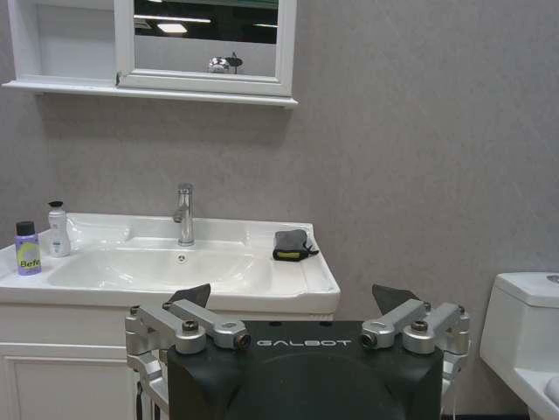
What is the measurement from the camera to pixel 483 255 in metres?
1.18

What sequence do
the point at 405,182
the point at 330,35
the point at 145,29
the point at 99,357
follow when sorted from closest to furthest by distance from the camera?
the point at 99,357 → the point at 145,29 → the point at 330,35 → the point at 405,182

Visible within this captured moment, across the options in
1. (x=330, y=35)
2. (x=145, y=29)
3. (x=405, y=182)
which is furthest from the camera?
(x=405, y=182)

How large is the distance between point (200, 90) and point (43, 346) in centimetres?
71.2

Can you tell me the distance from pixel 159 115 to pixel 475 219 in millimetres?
1093

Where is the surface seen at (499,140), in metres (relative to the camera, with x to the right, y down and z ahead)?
(0.733, -0.235, 1.097)

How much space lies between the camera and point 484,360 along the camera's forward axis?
125.3 centimetres

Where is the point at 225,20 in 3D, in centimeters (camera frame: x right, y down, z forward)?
(-13.4, -52.7, 92.8)

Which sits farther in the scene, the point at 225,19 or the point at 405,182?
the point at 405,182

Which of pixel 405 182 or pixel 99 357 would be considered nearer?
pixel 99 357

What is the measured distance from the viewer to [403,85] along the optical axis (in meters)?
1.05

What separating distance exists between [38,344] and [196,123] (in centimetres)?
69.9

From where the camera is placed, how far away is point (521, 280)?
3.680 feet

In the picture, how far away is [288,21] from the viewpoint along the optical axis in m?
0.90

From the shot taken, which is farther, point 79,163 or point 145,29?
point 79,163

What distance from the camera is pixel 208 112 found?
1.05 m

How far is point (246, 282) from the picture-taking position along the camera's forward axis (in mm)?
964

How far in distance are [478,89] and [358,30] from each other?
42.5 centimetres

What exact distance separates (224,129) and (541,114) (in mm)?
1023

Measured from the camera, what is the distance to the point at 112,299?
675 millimetres

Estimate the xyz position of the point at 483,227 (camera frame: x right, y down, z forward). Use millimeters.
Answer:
(717, 53, 1157)

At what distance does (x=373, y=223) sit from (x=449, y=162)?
1.037 feet

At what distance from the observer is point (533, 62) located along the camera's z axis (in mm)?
1051
